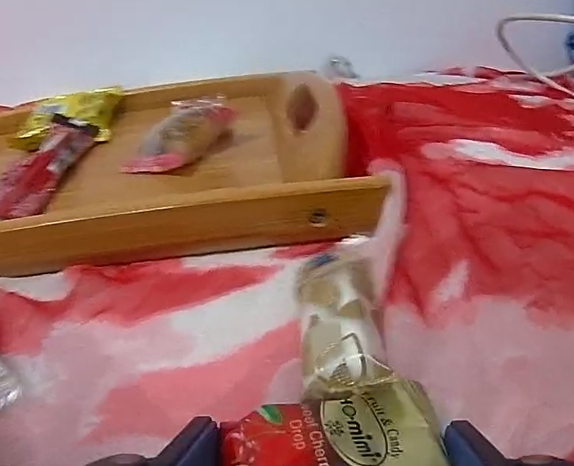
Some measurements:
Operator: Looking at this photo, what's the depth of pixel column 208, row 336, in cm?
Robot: It's 20.8 centimetres away.
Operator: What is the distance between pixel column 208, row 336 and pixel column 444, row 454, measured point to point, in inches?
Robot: Around 4.1 inches.
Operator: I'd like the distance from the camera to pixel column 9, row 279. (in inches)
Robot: 9.7 inches or so.
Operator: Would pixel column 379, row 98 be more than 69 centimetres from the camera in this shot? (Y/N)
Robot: N
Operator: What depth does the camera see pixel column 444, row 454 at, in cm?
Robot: It's 12.9 centimetres away.
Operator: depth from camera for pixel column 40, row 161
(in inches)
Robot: Estimated at 12.6 inches.
